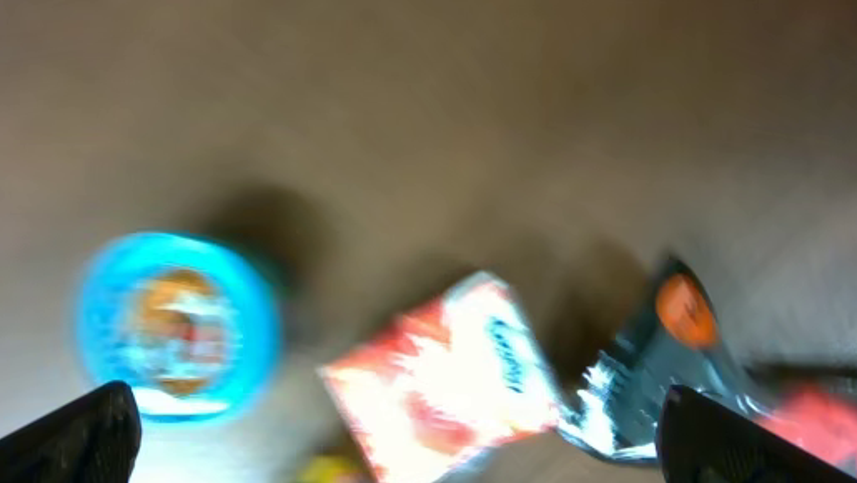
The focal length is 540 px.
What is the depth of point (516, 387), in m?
0.189
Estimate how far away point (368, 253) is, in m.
0.226
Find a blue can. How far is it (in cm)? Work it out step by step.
Location: (178, 313)
Edge pixels: (77, 326), (280, 326)
Apparent size = 280 − 77 = 203 px
Physical size ≈ 7.9 cm
Depth = focal length × physical size ÷ apparent size = 540 × 7.9 ÷ 203 = 21.0 cm
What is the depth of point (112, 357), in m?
0.204
